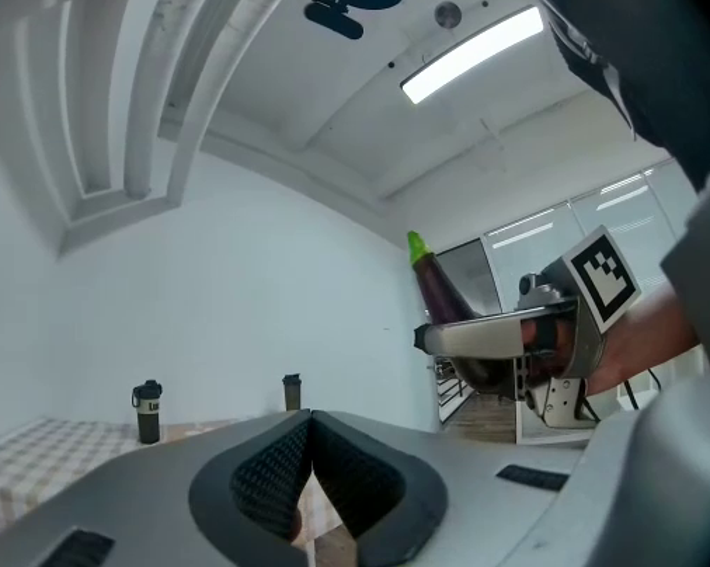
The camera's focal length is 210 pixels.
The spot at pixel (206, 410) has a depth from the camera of seventy-two centimetres.
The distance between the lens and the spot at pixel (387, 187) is two hundred fifty-four centimetres.
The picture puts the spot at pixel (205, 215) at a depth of one hundred two centimetres.
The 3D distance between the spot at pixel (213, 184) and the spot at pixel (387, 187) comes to two hundred centimetres.
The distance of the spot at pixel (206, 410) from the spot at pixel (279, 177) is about one hundred seventy-five centimetres.
